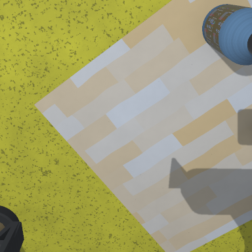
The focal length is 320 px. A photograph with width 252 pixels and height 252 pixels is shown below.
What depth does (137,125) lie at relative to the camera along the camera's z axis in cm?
54.3

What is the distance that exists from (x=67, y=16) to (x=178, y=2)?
6.44 inches

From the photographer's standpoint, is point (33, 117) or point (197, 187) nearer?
point (33, 117)

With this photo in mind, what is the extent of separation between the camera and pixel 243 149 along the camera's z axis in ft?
1.834

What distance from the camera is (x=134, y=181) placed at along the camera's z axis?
1.928ft

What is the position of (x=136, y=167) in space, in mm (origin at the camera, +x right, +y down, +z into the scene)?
(18, 75, 576)

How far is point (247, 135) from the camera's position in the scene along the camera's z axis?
0.548 m

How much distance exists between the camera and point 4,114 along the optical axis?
540 millimetres

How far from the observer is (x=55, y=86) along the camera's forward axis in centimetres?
52.0

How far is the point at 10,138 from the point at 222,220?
1.392 feet

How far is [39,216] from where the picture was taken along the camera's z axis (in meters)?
0.624

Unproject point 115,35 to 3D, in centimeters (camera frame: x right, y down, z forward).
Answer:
(-1.6, -13.7, 48.7)

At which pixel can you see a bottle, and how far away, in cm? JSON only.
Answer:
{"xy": [241, 33], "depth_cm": 35.2}

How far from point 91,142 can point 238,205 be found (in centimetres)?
30.3

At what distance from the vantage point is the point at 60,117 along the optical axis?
539mm

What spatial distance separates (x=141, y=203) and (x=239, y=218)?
7.61 inches
